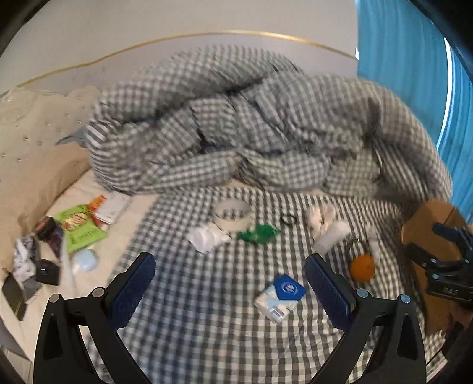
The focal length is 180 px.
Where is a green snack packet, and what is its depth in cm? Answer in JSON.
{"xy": [77, 227], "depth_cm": 30.7}
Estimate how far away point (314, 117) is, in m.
0.359
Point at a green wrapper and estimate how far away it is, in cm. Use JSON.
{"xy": [258, 233], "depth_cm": 35.4}
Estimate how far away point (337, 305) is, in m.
0.064
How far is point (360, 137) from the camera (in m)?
0.380
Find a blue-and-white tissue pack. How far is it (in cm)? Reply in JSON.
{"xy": [279, 297], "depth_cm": 24.4}
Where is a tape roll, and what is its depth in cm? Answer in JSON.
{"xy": [231, 212], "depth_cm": 42.6}
